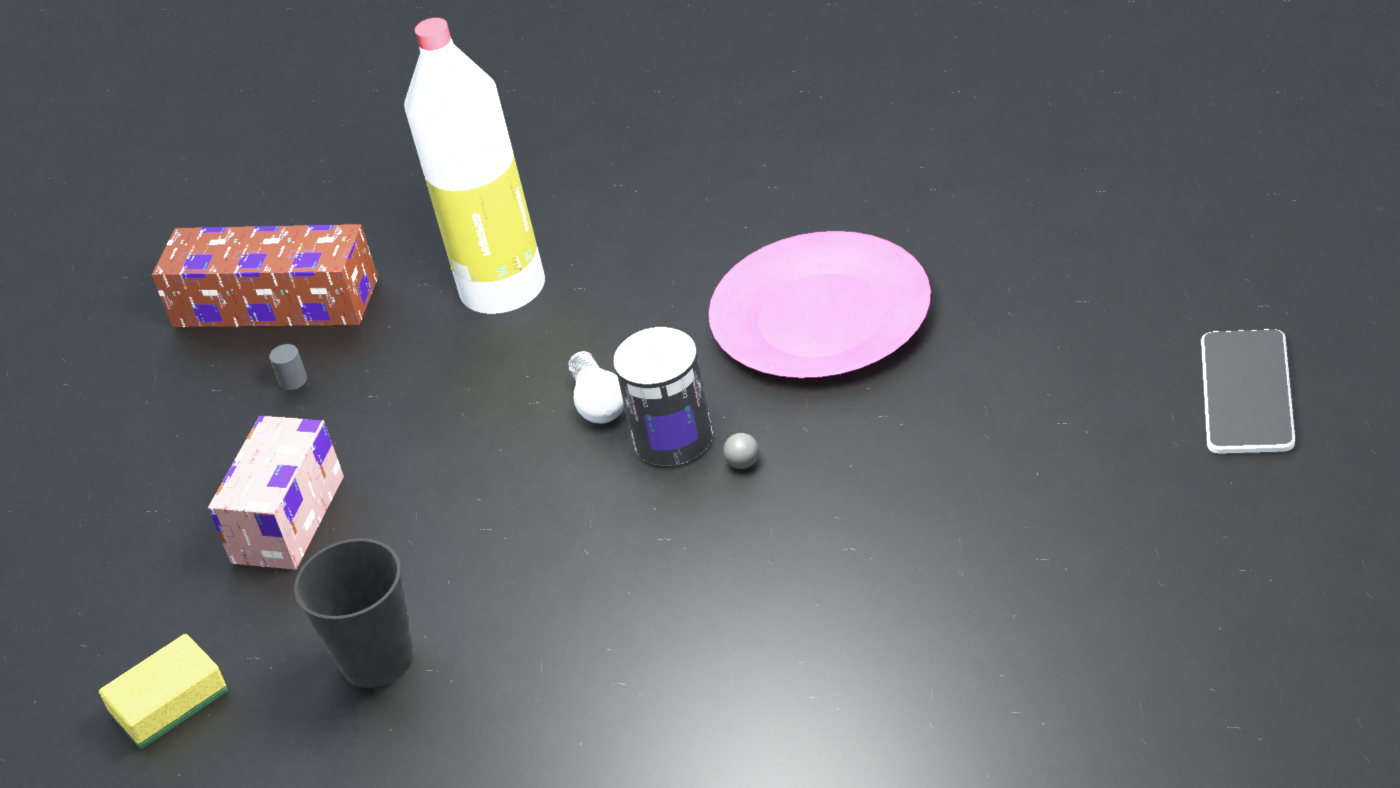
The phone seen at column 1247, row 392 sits 7 feet from the camera.
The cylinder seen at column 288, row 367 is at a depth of 8 feet.
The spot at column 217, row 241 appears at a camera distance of 8 feet.
